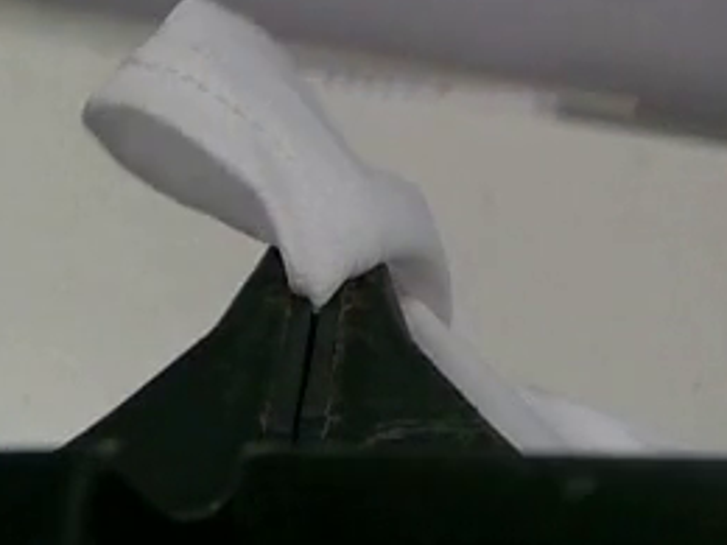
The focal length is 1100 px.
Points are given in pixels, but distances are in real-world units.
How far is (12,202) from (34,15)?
0.403ft

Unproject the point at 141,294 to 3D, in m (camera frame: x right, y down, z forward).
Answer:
(-0.111, 0.010, 0.556)

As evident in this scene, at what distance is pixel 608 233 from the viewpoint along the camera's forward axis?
70.5 cm

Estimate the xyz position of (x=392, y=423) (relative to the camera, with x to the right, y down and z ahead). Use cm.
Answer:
(0.2, 1.1, 8.7)

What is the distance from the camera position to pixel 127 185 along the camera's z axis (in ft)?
1.900

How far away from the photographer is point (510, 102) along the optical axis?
0.723m

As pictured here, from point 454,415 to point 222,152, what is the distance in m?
0.061

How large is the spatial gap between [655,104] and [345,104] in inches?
9.65

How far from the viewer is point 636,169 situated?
0.743m

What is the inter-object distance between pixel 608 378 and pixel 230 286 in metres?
0.231

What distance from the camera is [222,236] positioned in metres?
0.590

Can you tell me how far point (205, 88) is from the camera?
0.143 meters

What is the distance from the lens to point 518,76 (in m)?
0.720

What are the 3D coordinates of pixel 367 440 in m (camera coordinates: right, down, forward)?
(0.000, 0.012, 0.084)

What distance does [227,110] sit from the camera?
142 millimetres

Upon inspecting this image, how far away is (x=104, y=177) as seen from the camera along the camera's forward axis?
57.5cm

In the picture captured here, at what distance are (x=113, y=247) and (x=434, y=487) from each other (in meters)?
0.542

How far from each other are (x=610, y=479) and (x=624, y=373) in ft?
2.107
